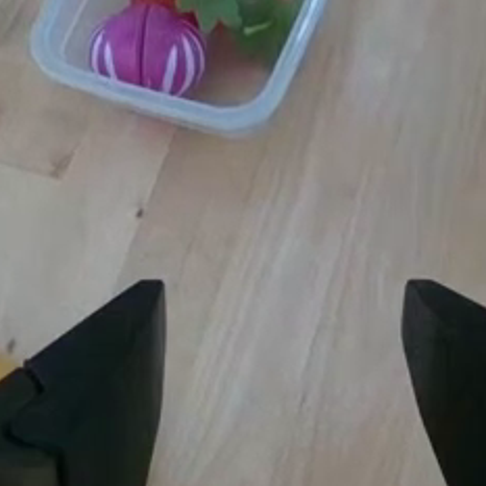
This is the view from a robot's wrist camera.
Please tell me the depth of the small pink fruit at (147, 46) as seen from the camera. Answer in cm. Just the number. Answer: 29.8
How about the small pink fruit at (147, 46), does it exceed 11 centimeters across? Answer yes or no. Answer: No.
